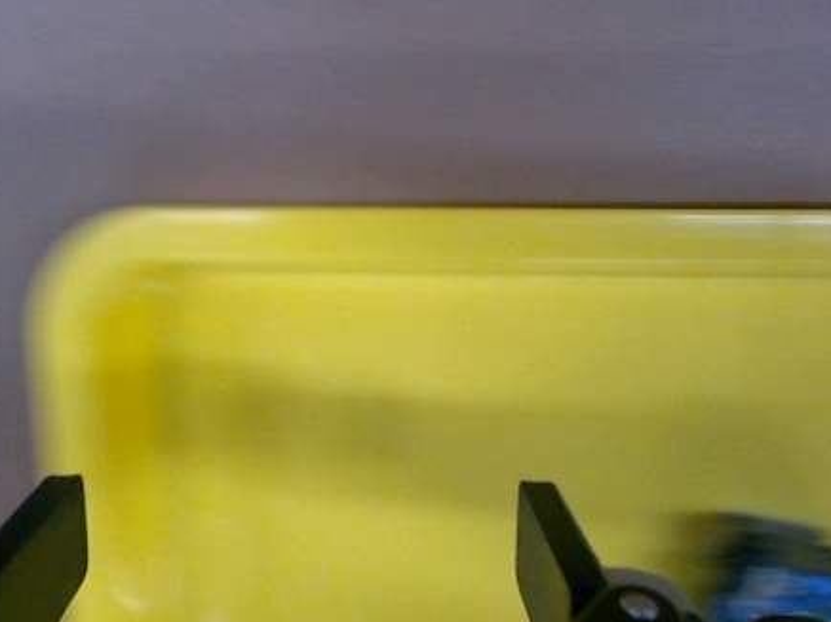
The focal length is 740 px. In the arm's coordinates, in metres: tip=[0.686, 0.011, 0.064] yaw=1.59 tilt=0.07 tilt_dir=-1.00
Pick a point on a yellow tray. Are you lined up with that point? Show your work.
Yellow tray: at (303, 406)
Where the gripper would land: (331, 395)
Gap right in the image ≈ -0.009 m
Gap up in the image ≈ -0.004 m
Image right, in the arm's axes = (cos(yaw), sin(yaw)) = (cos(1.59), sin(1.59)) = (-0.019, 1.000)
Image up, in the arm's axes = (-sin(yaw), cos(yaw)) = (-1.000, -0.019)
Move = gap right × image right + gap up × image up = -0.009 × (-0.019, 1.000) + (-0.004) × (-1.000, -0.019) = (0.004, -0.009) m
New position = tip + move = (0.686, 0.011) + (0.004, -0.009) = (0.690, 0.002) m
Distance to move = √(0.004² + (-0.009)²) = 0.010 m
Lined up (within 0.02 m)? 0.010 < 0.02, so yes
